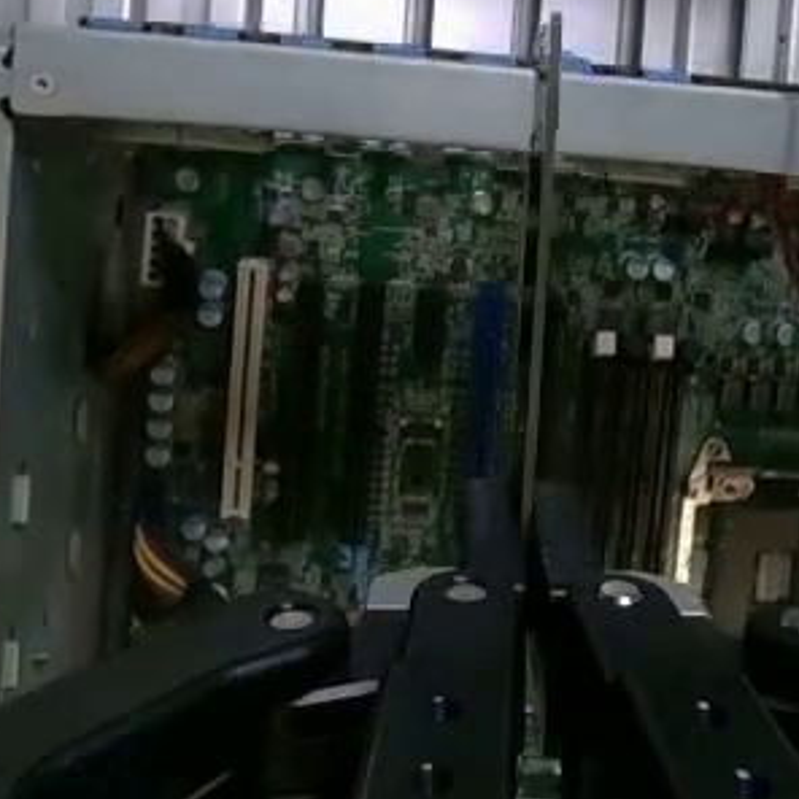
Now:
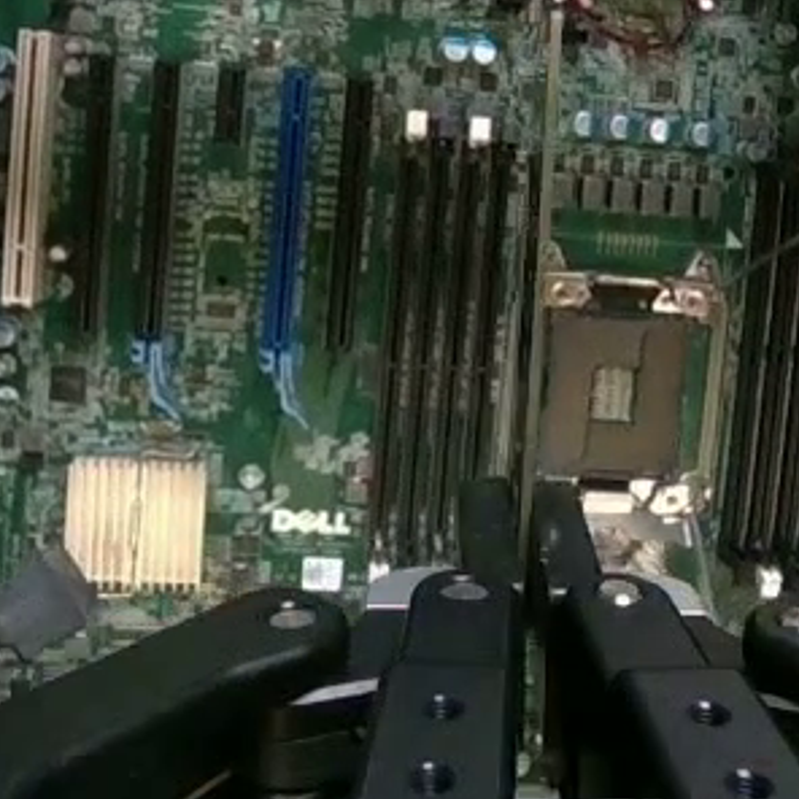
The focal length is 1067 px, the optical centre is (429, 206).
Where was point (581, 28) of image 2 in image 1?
[753, 244]
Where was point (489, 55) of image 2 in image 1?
[669, 272]
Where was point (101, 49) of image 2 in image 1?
[306, 272]
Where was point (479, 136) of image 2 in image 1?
[662, 353]
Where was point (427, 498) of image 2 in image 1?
hidden
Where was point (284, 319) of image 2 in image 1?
hidden
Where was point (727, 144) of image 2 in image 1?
out of view
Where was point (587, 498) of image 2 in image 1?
hidden
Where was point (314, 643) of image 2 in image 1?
on the gripper
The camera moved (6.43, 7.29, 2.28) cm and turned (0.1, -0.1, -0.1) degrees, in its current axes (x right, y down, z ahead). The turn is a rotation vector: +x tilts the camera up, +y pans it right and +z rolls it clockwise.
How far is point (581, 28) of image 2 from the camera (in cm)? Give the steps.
Match in image 1: (753, 244)
Lens distortion: small
Without the rotation = (753, 244) rotated by (-0.1, 0.1, 0.1) degrees = (755, 246)
Shift in y = 246 − 28 = 218 px
Pixels from centre = 246 − 206 = 40 px
Depth = (focal length × move down − pixels from centre × move ahead) ÷ shift = (1067 × 7.29 − 40 × 2.28) ÷ 218 = (7778.43 − 91.2) ÷ 218 = 7687.23 ÷ 218 = 35.3 cm
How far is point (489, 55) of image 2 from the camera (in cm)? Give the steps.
Match in image 1: (669, 272)
Lens distortion: small
Without the rotation = (669, 272) rotated by (-0.1, 0.1, 0.1) degrees = (671, 274)
Shift in y = 274 − 55 = 219 px
Pixels from centre = 274 − 206 = 68 px
Depth = (focal length × move down − pixels from centre × move ahead) ÷ shift = (1067 × 7.29 − 68 × 2.28) ÷ 219 = (7778.43 − 155.04) ÷ 219 = 7623.39 ÷ 219 = 34.8 cm
